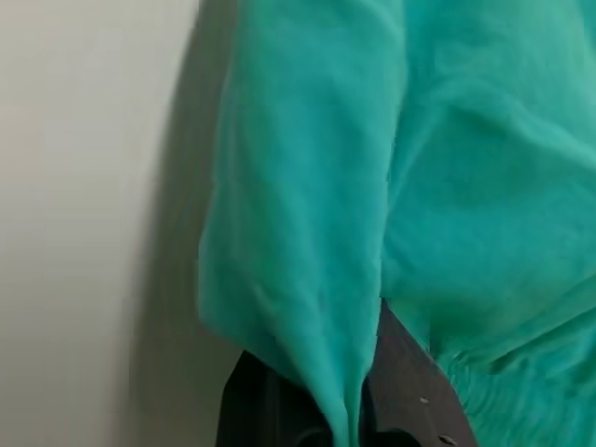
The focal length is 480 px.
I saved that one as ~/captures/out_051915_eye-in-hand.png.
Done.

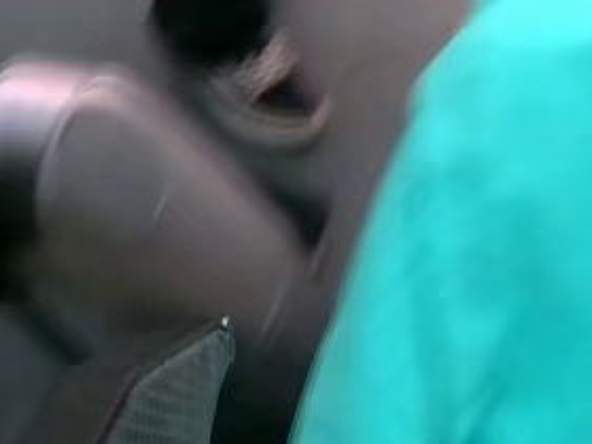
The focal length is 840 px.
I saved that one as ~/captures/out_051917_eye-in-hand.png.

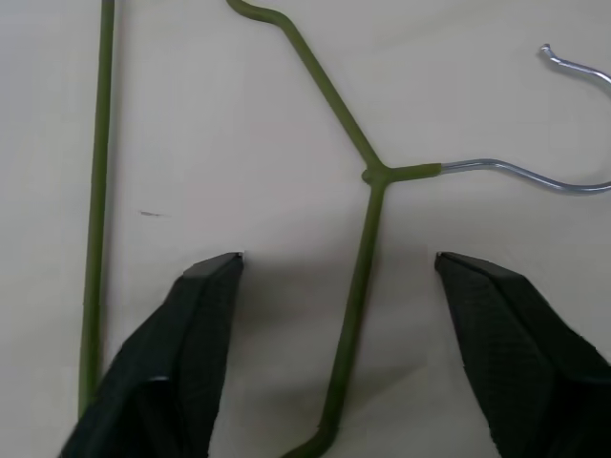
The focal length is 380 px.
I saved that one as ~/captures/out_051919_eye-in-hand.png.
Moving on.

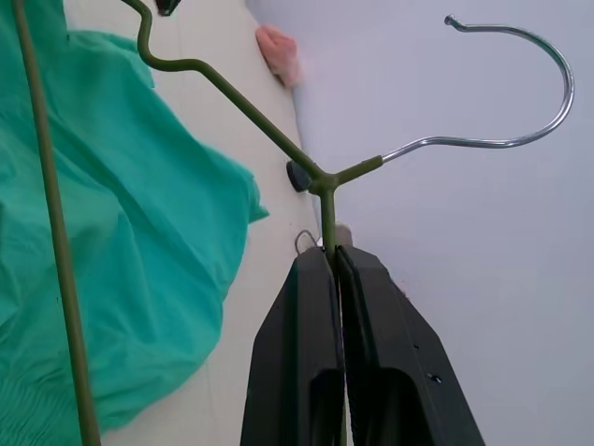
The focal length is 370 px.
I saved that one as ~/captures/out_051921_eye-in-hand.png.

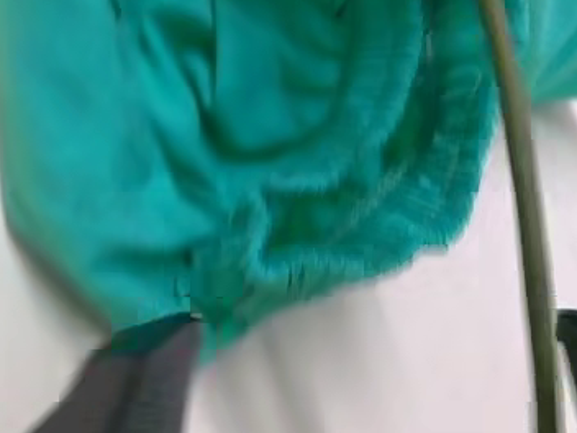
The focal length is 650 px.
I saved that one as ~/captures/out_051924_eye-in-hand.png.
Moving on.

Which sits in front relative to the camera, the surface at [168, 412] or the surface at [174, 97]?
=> the surface at [168, 412]
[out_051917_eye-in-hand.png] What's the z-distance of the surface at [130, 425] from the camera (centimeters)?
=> 7.8 centimeters
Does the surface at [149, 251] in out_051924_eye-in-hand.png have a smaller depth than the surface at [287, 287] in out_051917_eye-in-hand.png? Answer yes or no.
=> yes
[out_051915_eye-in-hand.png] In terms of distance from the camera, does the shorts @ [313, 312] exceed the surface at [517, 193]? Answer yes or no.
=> no
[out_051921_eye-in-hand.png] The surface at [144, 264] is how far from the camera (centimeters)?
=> 26.2 centimeters
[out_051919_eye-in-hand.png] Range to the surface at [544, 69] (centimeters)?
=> 12.0 centimeters
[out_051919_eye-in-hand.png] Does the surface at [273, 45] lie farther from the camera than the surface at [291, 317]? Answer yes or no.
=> yes
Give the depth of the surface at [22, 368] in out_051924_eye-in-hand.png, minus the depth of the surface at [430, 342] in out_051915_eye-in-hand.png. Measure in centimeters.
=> 2.2 centimeters
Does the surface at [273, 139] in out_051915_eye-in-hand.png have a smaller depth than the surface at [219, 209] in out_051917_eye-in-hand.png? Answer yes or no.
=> yes
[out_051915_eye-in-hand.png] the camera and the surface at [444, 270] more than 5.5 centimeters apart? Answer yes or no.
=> yes
